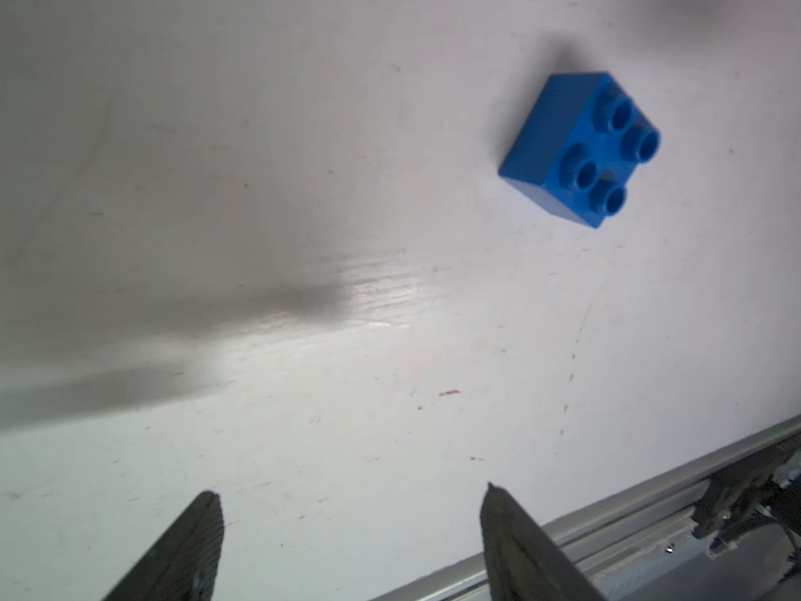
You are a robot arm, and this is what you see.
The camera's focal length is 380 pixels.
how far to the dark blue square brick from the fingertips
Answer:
Around 0.112 m.
